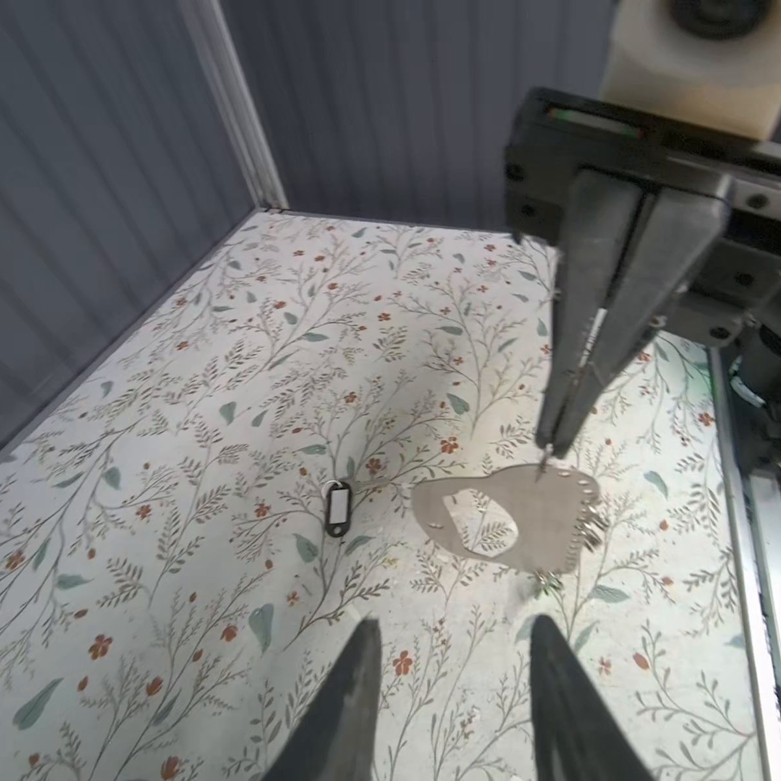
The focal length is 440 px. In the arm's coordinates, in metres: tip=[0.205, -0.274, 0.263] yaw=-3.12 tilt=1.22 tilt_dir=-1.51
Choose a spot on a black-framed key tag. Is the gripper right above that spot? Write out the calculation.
Black-framed key tag: pixel (340, 492)
Spot straight below the gripper: (490, 767)
Error right in the picture ≈ -0.125 m
Error up in the picture ≈ 0.186 m
Picture right, in the arm's axes = (cos(yaw), sin(yaw)) = (cos(-3.12), sin(-3.12)) = (-1.000, -0.022)
Picture up, in the arm's axes = (-sin(yaw), cos(yaw)) = (0.022, -1.000)
Move = error right × picture right + error up × picture up = -0.125 × (-1.000, -0.022) + 0.186 × (0.022, -1.000) = (0.129, -0.183) m
Target = tip + move = (0.205, -0.274) + (0.129, -0.183) = (0.334, -0.457) m
Distance to move = √(0.129² + (-0.183)²) = 0.224 m
Lined up (within 0.02 m)? 0.224 ≥ 0.02, so no
